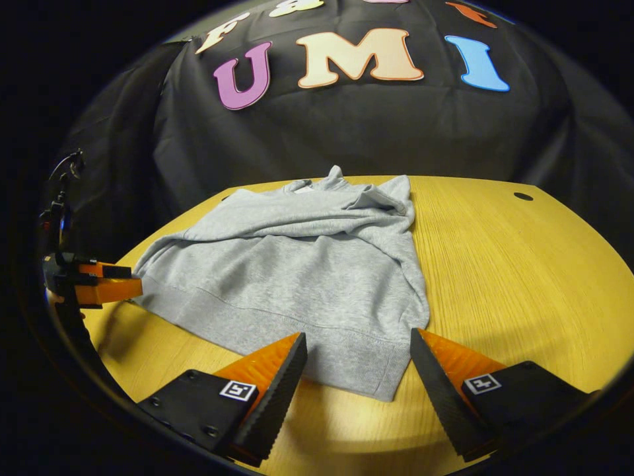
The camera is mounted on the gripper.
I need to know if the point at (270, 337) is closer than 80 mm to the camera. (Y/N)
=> N
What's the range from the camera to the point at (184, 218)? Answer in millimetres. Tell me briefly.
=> 590 mm or so.
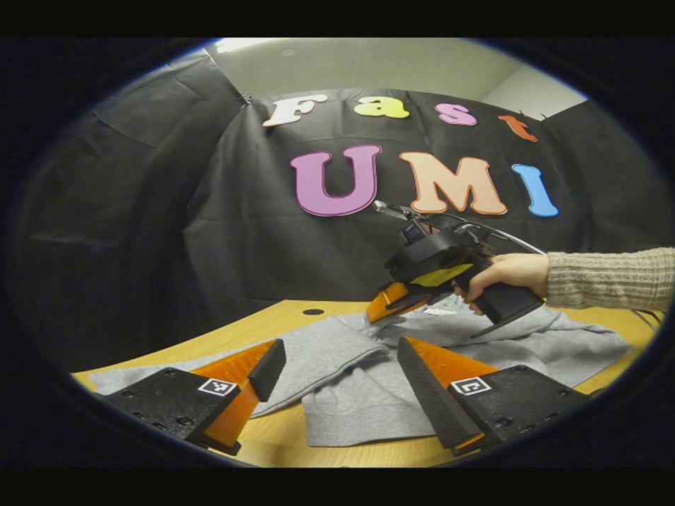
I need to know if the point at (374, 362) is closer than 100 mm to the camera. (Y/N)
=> N
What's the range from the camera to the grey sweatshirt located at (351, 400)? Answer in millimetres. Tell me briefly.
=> 151 mm or so.
